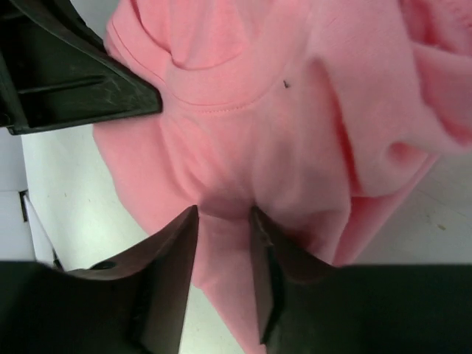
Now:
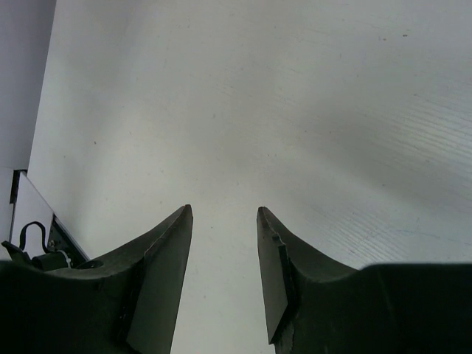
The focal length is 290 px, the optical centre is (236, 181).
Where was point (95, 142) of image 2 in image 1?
[65, 194]
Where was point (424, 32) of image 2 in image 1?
out of view
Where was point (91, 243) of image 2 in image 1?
hidden
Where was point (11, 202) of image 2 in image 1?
[25, 221]
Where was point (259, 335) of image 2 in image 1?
out of view
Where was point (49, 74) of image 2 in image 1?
hidden
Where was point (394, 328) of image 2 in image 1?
on the gripper
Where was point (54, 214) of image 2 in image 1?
[53, 248]
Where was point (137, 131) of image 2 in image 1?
[94, 202]
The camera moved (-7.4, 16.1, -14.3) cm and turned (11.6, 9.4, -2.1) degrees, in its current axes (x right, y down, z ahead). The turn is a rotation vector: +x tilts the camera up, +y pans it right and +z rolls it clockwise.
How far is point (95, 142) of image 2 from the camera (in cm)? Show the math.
In image 1: (65, 194)
Lens distortion: small
Without the rotation = (65, 194) rotated by (-11.6, -9.4, 2.1) degrees = (-15, 251)
Disparity in x = -15 − 95 = -110 px
Pixels from centre = -15 − 236 = -251 px
Depth = (focal length × move right − pixels from centre × move ahead) ÷ disparity = (290 × (-7.4) − (-251) × (-14.3)) ÷ (-110) = (-2146 − 3589.3) ÷ (-110) = -5735.3 ÷ (-110) = 52.1 cm
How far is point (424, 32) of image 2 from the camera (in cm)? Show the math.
In image 1: out of view, so can't triangulate
Depth by eye ≈ 22.8 cm
